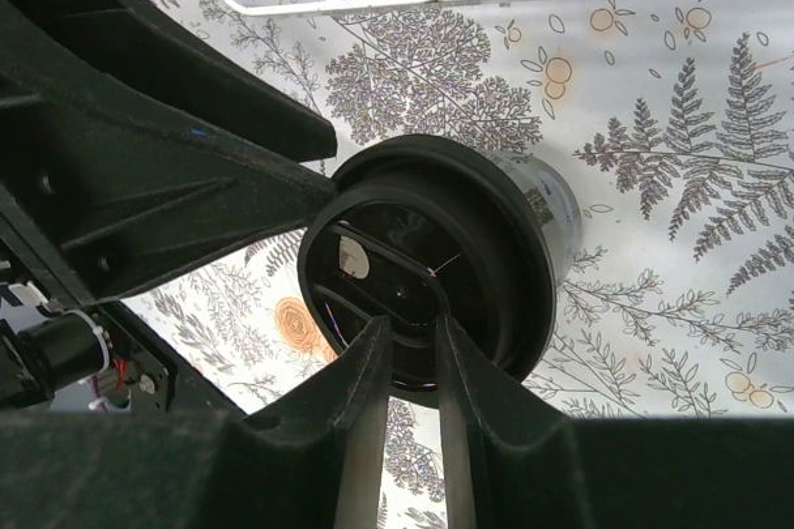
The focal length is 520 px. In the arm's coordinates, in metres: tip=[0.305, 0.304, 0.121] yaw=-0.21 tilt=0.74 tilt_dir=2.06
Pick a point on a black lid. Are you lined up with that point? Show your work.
Black lid: pixel (415, 243)
Where the gripper would land if lowered straight down: (430, 315)
Offset right in the picture ≈ -0.003 m
Offset up in the picture ≈ 0.024 m
Picture right, in the arm's axes = (cos(yaw), sin(yaw)) = (cos(-0.21), sin(-0.21)) = (0.978, -0.208)
Picture up, in the arm's axes = (-sin(yaw), cos(yaw)) = (0.208, 0.978)
Move = offset right × picture right + offset up × picture up = -0.003 × (0.978, -0.208) + 0.024 × (0.208, 0.978) = (0.002, 0.024) m
New position = tip + move = (0.305, 0.304) + (0.002, 0.024) = (0.307, 0.328) m
Length of the move = √(0.002² + 0.024²) = 0.024 m
Lined up (within 0.02 m)? 0.024 ≥ 0.02, so no
